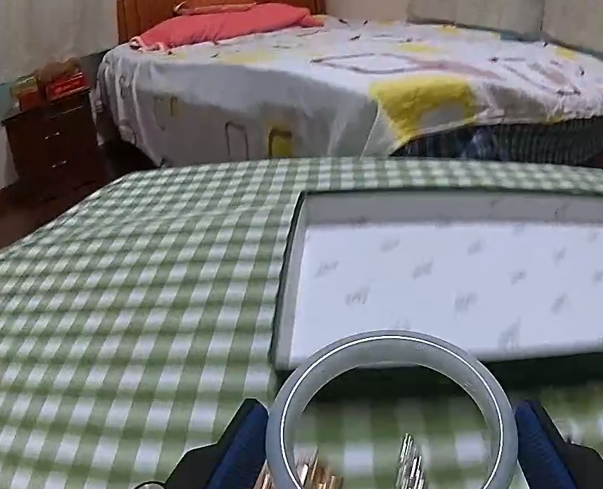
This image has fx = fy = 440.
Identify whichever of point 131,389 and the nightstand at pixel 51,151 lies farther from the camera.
The nightstand at pixel 51,151.
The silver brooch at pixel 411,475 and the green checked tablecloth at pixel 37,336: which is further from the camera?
The green checked tablecloth.
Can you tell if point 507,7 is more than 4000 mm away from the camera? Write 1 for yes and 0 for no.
0
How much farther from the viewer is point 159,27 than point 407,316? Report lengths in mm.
~1719 mm.
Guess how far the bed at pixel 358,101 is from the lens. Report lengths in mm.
~605 mm.
